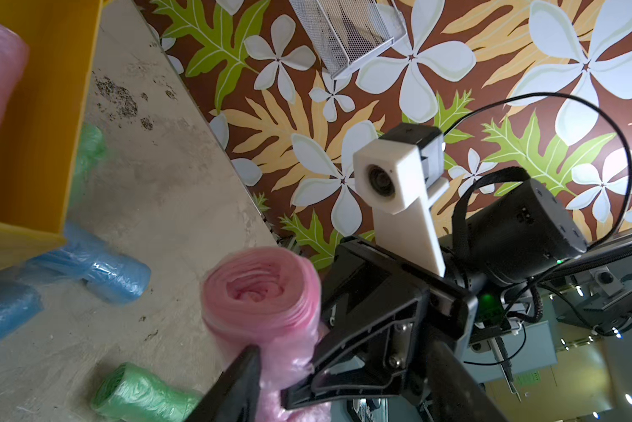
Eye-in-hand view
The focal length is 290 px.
How far ahead along the tool axis is the blue roll @ (x=11, y=304) from the TCP? Answer: Still 0.093 m.
Lateral offset, tool tip to the green roll @ (x=135, y=398)? Answer: It comes to 0.201 m to the left.
Can you tell me how I should move the hand, sideways, vertically and forward or back, to get to the pink roll @ (x=262, y=286)? Answer: About 0.035 m to the left, 0.006 m up and 0.026 m forward.
